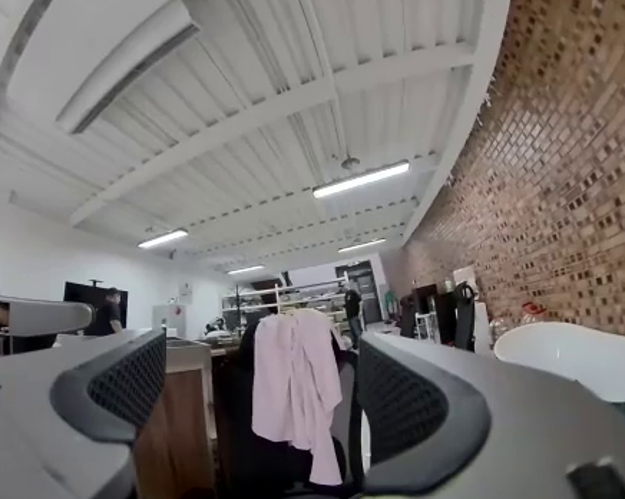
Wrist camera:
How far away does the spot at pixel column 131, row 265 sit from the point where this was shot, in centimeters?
344.4 centimeters
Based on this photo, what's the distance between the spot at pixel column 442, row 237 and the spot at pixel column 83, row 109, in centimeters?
453.7 centimeters
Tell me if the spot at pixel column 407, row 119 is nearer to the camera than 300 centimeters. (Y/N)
Y
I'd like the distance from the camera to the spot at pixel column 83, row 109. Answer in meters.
0.762 meters
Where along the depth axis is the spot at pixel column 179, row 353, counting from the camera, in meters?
0.560 meters
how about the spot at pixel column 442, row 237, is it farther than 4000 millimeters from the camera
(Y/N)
N
